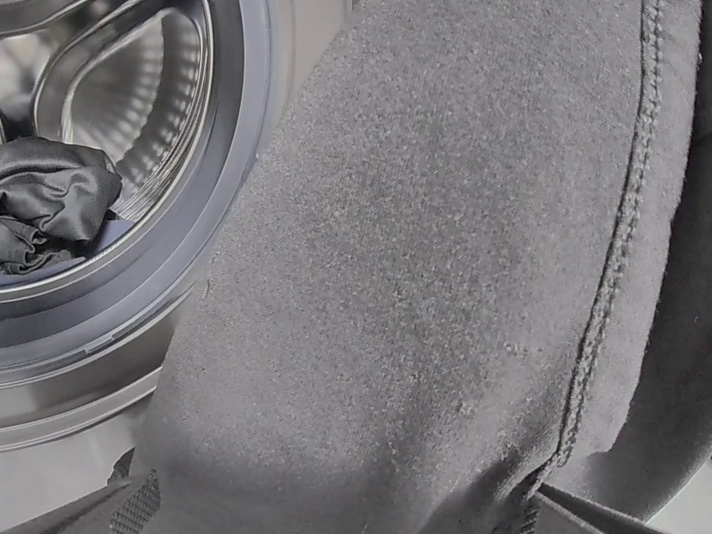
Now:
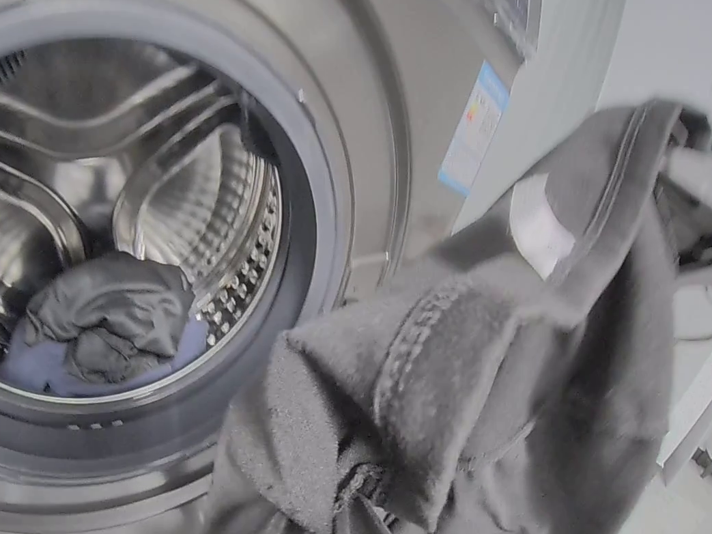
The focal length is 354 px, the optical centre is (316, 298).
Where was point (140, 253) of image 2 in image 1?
[62, 141]
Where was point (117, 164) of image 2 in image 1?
[46, 52]
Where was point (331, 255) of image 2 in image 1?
[264, 82]
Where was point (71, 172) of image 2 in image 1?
out of view
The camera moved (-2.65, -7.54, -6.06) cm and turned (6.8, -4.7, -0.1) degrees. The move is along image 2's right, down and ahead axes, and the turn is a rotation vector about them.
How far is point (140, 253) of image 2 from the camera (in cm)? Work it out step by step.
Match in image 1: (62, 141)
Lens distortion: too large to triangulate
Estimated depth ≈ 45.6 cm
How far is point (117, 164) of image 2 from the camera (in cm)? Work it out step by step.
Match in image 1: (46, 52)
Lens distortion: too large to triangulate
Estimated depth ≈ 38.7 cm
